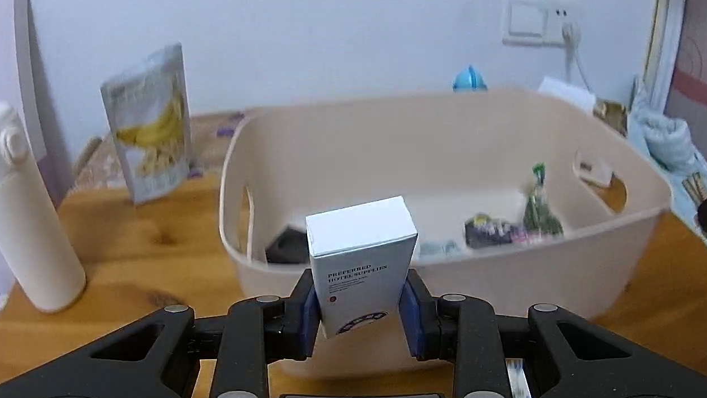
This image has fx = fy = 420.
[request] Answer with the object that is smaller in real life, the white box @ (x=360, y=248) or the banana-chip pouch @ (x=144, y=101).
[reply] The white box.
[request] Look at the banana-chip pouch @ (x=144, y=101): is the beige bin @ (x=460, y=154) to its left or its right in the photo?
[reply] Right.
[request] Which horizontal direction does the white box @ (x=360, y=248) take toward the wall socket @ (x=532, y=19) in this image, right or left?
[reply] Right.
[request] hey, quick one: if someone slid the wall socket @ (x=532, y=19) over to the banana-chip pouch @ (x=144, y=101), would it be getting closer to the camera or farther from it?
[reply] Closer.
